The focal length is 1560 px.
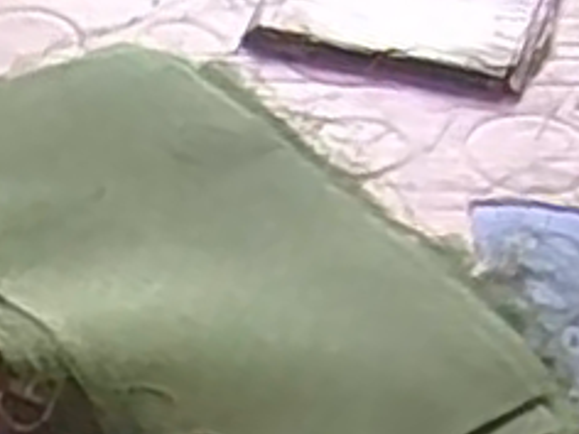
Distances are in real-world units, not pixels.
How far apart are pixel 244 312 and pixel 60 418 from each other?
175 mm

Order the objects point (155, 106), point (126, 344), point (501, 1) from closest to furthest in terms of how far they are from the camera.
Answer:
point (126, 344), point (155, 106), point (501, 1)

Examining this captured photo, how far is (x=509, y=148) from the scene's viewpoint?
142.6cm

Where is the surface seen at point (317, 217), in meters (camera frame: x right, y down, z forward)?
(0.023, 0.000, 1.290)

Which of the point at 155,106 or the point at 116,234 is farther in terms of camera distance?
the point at 155,106

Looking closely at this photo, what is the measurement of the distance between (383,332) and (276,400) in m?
0.115

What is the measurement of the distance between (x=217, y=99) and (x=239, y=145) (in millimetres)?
81

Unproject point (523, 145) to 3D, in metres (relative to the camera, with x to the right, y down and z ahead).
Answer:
(0.215, -0.065, 1.432)

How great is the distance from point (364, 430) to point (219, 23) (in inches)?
22.61

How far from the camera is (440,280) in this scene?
4.044 feet

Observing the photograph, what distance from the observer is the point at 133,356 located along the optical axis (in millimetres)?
1124

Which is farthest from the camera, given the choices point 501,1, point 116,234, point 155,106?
point 501,1

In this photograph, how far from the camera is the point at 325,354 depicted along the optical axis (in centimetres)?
115.7

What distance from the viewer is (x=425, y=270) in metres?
1.237

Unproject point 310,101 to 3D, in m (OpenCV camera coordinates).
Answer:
(0.019, -0.107, 1.450)

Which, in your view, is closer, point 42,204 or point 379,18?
point 42,204

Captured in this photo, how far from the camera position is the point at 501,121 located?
145.3 centimetres

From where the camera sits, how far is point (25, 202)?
4.211 feet

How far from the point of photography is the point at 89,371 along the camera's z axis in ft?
3.647

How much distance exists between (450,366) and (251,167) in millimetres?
273

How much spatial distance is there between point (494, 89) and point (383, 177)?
17.4 centimetres

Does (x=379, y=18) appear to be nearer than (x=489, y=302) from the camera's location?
No

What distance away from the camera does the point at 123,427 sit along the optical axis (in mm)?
1095
